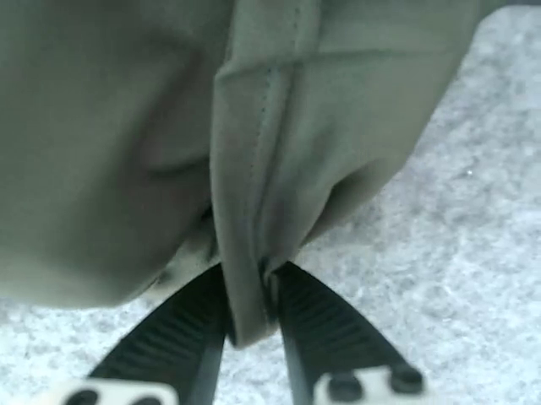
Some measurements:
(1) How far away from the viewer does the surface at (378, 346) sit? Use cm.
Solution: 8.8 cm.
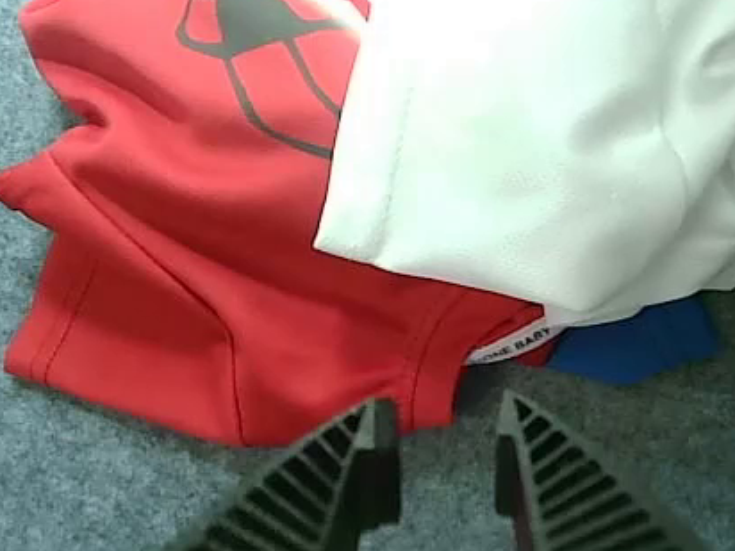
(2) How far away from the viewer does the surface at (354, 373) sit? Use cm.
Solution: 25.3 cm.
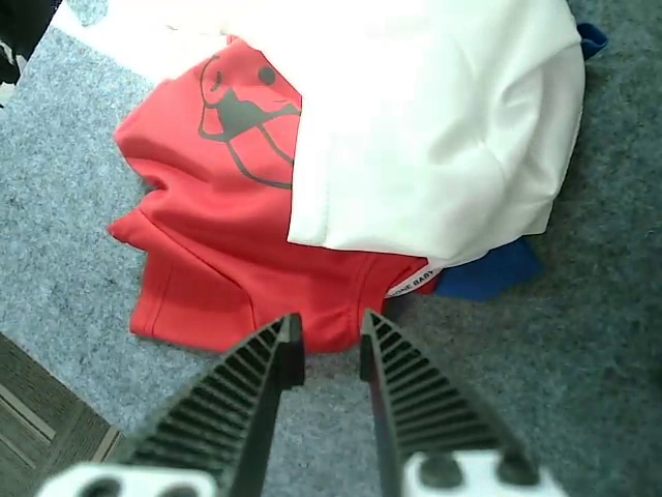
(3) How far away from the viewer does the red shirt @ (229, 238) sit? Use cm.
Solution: 24.7 cm.
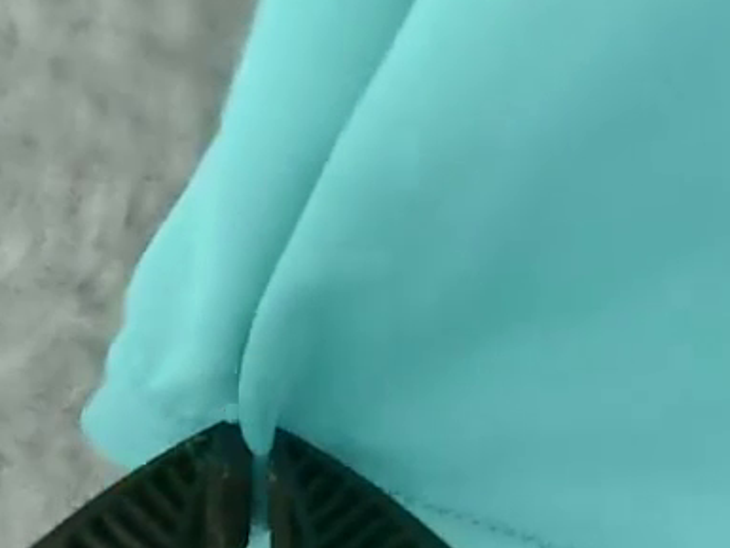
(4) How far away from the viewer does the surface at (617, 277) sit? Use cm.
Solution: 12.0 cm.
